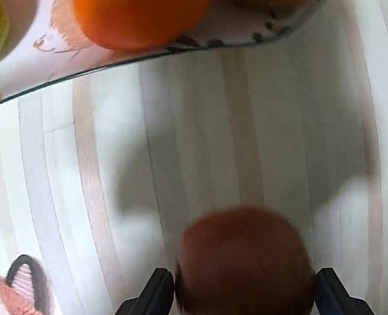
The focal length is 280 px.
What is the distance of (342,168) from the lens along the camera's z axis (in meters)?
0.148

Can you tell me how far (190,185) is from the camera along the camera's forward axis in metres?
0.146

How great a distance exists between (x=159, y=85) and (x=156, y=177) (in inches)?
1.91

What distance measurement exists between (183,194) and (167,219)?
0.016 meters

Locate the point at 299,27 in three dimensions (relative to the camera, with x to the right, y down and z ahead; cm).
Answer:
(5.9, -8.1, 14.7)

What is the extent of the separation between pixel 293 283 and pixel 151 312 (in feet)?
0.166

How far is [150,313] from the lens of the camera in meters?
0.082

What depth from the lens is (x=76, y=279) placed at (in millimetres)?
144

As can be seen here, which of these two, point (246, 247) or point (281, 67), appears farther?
point (281, 67)

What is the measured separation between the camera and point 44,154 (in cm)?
14.3

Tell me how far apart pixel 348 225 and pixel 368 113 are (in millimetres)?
73

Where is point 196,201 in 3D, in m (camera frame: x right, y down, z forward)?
(0.001, 0.023, 0.146)

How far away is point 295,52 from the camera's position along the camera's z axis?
0.147m

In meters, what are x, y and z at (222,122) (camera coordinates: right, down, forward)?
(0.014, -0.019, 0.146)

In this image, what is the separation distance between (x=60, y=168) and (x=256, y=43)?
12.7 centimetres

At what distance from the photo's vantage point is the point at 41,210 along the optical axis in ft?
0.471

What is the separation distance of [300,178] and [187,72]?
8.5 centimetres

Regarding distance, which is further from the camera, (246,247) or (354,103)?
(354,103)

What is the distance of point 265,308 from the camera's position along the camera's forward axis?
8.2cm

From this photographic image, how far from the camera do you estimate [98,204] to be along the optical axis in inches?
5.69
